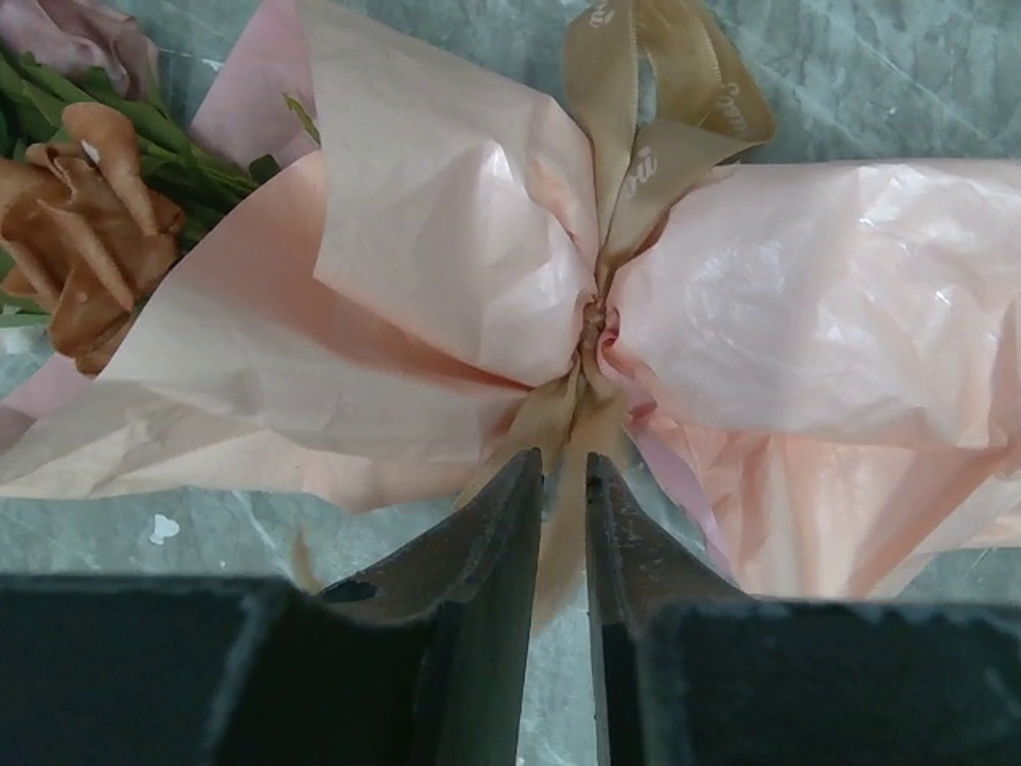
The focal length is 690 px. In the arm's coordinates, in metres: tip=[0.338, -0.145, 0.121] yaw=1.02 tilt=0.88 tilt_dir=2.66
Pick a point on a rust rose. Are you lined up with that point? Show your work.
Rust rose: at (64, 206)
Going straight down, the gripper lands at: (601, 432)
Error right in the image ≈ -0.119 m
Error up in the image ≈ 0.060 m
Image right, in the arm's axes = (cos(yaw), sin(yaw)) = (cos(1.02), sin(1.02)) = (0.523, 0.852)
Image up, in the arm's axes = (-sin(yaw), cos(yaw)) = (-0.852, 0.523)
Move = error right · image right + error up · image up = -0.119 · (0.523, 0.852) + 0.060 · (-0.852, 0.523) = (-0.113, -0.070) m
Target = tip + move = (0.338, -0.145) + (-0.113, -0.070) = (0.225, -0.215) m
Length of the move = √((-0.113)² + (-0.070)²) = 0.133 m
Lined up (within 0.02 m)? 0.133 ≥ 0.02, so no
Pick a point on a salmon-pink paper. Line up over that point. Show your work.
Salmon-pink paper: at (900, 327)
Going straight down, the gripper lands at: (601, 432)
Error right in the image ≈ 0.088 m
Error up in the image ≈ 0.035 m
Image right, in the arm's axes = (cos(yaw), sin(yaw)) = (cos(1.02), sin(1.02)) = (0.523, 0.852)
Image up, in the arm's axes = (-sin(yaw), cos(yaw)) = (-0.852, 0.523)
Move = error right · image right + error up · image up = 0.088 · (0.523, 0.852) + 0.035 · (-0.852, 0.523) = (0.016, 0.093) m
Target = tip + move = (0.338, -0.145) + (0.016, 0.093) = (0.354, -0.052) m
Length of the move = √(0.016² + 0.093²) = 0.094 m
Lined up already (within 0.02 m)? 0.094 ≥ 0.02, so no
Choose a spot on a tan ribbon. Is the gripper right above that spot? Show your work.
Tan ribbon: at (637, 152)
Going straight down, the gripper lands at: (601, 432)
Error right in the image ≈ 0.014 m
Error up in the image ≈ 0.084 m
Image right, in the arm's axes = (cos(yaw), sin(yaw)) = (cos(1.02), sin(1.02)) = (0.523, 0.852)
Image up, in the arm's axes = (-sin(yaw), cos(yaw)) = (-0.852, 0.523)
Move = error right · image right + error up · image up = 0.014 · (0.523, 0.852) + 0.084 · (-0.852, 0.523) = (-0.064, 0.056) m
Target = tip + move = (0.338, -0.145) + (-0.064, 0.056) = (0.274, -0.089) m
Length of the move = √((-0.064)² + 0.056²) = 0.085 m
Lined up (within 0.02 m)? 0.085 ≥ 0.02, so no
